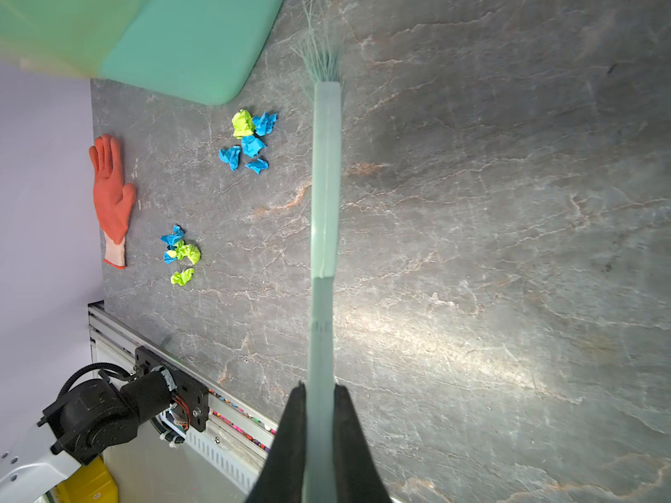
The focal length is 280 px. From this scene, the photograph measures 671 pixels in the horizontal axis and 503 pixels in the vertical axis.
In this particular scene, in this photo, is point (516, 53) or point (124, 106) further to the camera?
point (124, 106)

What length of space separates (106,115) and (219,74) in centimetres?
36.2

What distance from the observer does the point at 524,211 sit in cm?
21.1

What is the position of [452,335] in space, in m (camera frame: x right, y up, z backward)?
(0.097, -0.065, -0.246)

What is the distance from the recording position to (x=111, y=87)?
46.1cm

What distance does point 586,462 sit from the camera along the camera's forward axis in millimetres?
215

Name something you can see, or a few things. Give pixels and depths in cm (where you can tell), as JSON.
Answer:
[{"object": "orange glove", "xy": [112, 195], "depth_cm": 46.6}, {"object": "brush", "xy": [325, 175]}]

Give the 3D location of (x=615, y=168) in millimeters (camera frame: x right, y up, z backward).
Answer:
(173, 49, -187)

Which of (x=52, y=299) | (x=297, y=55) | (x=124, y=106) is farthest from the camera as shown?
(x=52, y=299)

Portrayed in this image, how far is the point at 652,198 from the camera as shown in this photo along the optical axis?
0.594 ft

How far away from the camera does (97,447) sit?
0.353 m

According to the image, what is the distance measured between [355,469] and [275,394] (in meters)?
0.328

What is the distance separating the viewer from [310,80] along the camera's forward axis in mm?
277

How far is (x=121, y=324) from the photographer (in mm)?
549

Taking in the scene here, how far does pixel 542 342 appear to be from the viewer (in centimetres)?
21.7

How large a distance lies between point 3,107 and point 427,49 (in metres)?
0.687

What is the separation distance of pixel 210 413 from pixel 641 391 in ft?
1.579

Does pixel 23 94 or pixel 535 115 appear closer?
pixel 535 115
